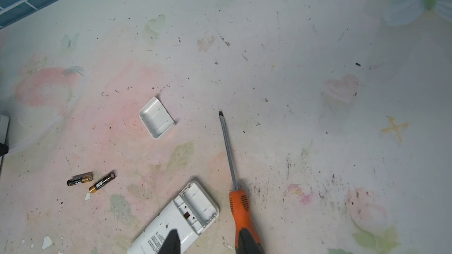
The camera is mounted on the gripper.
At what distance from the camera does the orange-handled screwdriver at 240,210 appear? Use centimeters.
around 22.7 centimeters
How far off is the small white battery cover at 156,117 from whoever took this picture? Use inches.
around 12.0 inches
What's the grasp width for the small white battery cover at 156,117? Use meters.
around 0.041 meters
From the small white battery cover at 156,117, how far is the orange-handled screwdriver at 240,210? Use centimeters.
around 17.1 centimeters
